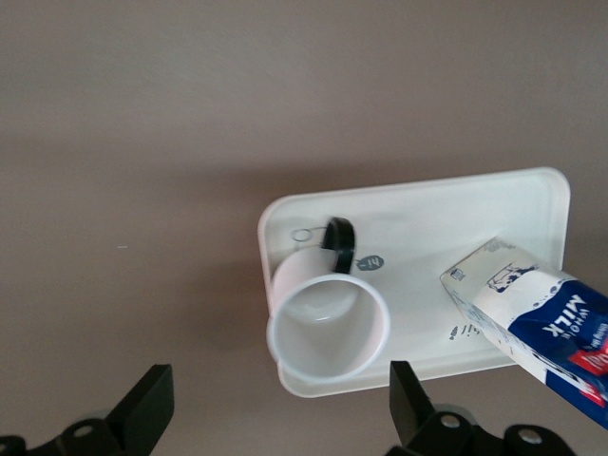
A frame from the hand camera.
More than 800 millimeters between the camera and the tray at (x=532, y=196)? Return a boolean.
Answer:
False
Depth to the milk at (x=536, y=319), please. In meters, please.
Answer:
I'd estimate 0.269 meters.
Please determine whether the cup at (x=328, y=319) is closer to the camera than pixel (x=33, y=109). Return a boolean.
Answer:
False
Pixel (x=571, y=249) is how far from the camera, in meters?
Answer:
It's 0.392 meters away.
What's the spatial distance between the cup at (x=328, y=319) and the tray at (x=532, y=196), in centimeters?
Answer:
24.2 centimeters or so.
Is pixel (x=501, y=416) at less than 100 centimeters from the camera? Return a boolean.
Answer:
True
